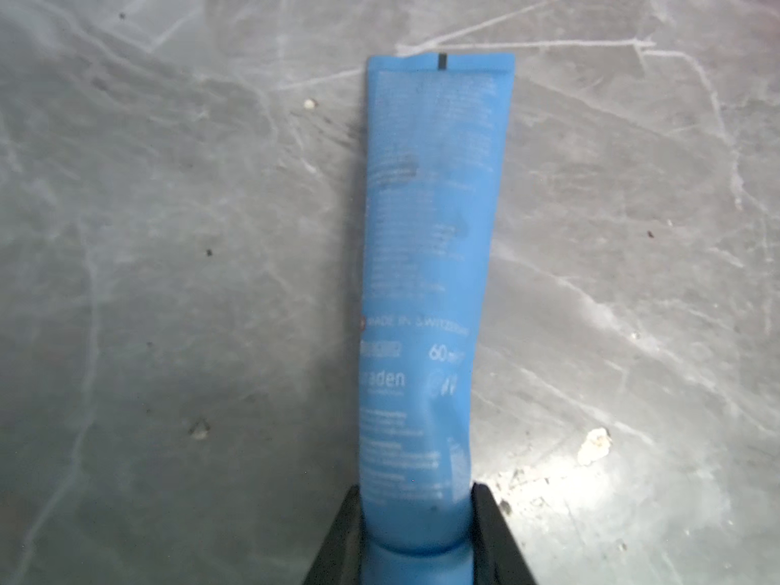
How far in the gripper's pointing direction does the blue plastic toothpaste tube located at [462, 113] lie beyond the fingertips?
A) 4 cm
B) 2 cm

A

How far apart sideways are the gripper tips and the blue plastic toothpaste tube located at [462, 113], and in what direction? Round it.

right: 1 cm

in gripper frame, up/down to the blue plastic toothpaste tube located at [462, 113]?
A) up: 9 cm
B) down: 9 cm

A

